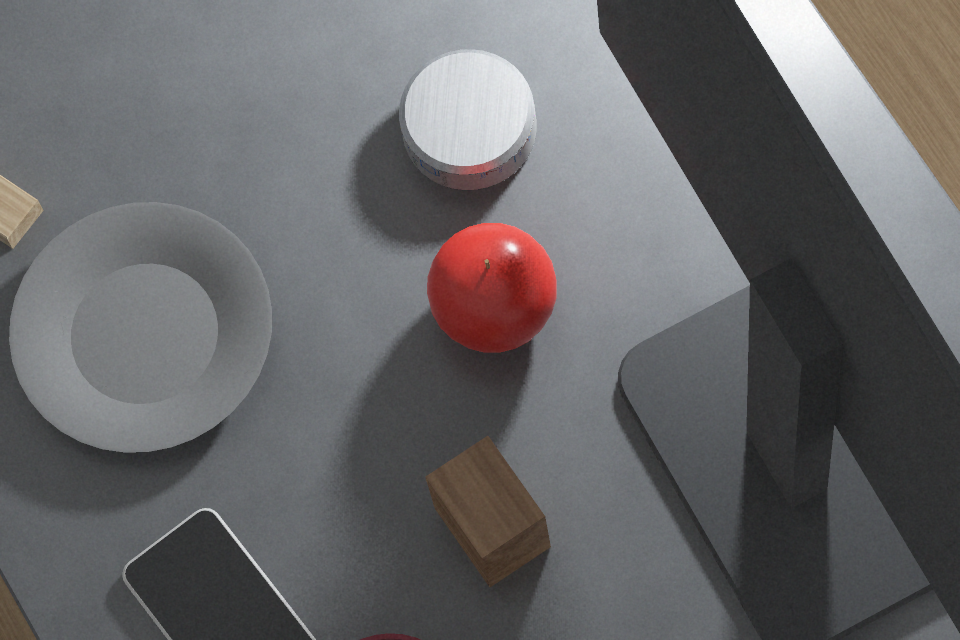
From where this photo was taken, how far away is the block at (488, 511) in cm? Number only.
193
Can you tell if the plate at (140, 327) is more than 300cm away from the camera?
no
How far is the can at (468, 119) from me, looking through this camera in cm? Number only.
205
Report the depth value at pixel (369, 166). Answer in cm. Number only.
208
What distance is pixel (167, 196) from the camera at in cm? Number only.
208
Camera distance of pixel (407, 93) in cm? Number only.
206
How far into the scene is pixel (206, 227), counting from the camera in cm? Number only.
206
